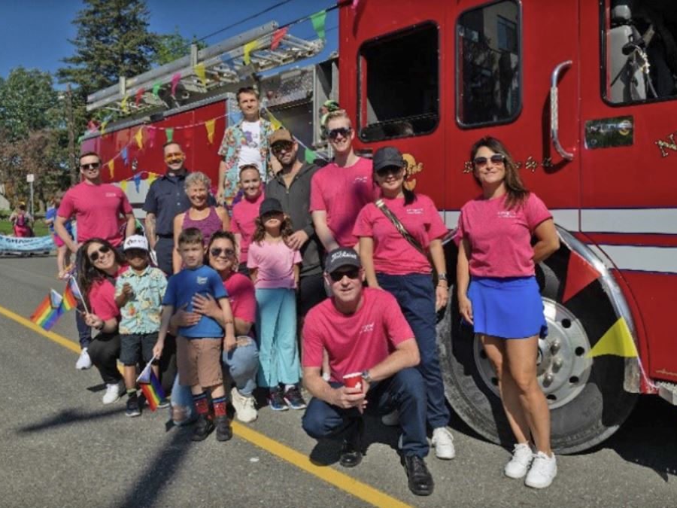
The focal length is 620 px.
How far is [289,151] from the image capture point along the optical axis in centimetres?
436

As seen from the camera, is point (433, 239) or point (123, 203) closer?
point (433, 239)

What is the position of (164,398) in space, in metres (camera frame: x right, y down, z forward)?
(-1.23, 1.02, 4.38)

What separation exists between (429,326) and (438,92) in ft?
4.75

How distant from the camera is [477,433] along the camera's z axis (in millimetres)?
3767

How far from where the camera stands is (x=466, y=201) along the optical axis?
12.2ft

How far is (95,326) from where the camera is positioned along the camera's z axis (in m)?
4.47

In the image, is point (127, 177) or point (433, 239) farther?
point (127, 177)

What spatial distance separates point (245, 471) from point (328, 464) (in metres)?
0.45

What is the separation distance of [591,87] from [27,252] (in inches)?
717

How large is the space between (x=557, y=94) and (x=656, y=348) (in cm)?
138

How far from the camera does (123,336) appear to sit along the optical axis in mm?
4431

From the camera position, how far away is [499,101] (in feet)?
11.7

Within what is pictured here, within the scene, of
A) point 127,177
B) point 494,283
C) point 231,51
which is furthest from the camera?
point 127,177

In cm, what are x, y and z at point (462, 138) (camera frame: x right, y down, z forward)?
(74, -69, 371)

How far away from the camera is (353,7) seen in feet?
13.9

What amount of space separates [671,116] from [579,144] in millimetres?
447

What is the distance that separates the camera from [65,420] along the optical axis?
13.6 feet

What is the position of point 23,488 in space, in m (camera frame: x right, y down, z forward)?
(-1.59, 1.19, 3.13)

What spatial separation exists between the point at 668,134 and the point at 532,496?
72.1 inches

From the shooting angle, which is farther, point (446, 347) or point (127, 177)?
point (127, 177)

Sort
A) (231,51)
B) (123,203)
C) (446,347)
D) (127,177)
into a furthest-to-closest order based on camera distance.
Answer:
(127,177), (231,51), (123,203), (446,347)

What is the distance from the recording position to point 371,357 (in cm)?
326
